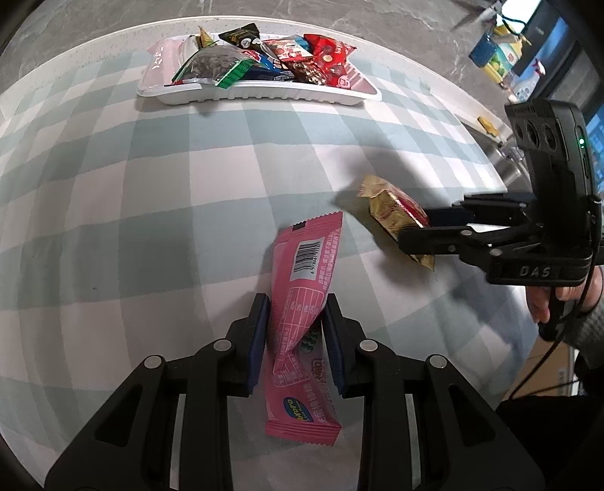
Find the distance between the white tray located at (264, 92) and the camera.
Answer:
20.0 cm
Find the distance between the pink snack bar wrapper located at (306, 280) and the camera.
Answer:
10.3 cm
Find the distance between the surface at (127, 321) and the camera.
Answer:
10.3 cm
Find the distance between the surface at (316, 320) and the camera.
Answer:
10.7 cm
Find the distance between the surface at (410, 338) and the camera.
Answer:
14.5 cm
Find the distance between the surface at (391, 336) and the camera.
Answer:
14.2 cm
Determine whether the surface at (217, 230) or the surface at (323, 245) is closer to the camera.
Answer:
the surface at (323, 245)
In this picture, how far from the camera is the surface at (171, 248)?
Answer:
12.9 cm
